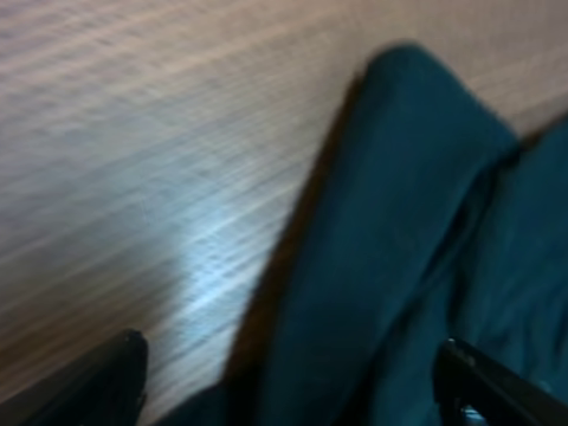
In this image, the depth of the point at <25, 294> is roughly 12.2 cm.
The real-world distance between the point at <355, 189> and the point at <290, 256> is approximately 3.7 cm.
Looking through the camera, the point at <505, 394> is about 6.4 cm away.
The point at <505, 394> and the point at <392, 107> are 11.7 cm apart.
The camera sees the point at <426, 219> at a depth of 15.1 cm.
